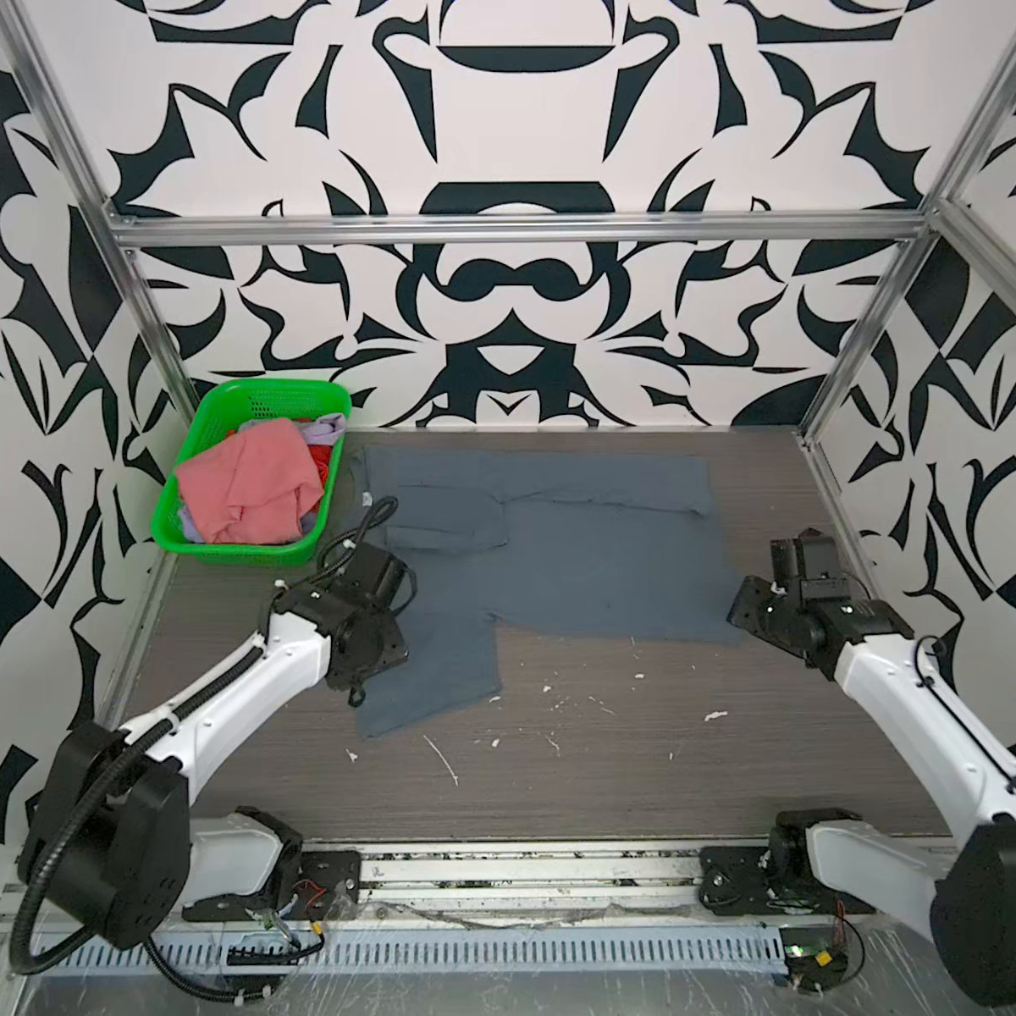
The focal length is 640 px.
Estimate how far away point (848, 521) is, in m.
1.166
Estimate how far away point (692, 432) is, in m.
1.260
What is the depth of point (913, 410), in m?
1.006
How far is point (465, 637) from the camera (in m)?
0.963
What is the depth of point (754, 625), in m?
0.772
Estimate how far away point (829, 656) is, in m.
0.592
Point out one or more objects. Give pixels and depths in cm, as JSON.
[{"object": "aluminium frame corner post", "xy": [827, 404], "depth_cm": 120.2}]
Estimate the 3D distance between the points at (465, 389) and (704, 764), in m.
0.743
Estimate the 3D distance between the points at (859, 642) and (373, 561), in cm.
46.8
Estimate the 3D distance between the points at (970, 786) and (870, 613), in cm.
17.8
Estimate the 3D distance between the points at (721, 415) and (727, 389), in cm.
7.1
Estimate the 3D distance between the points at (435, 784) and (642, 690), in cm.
31.7
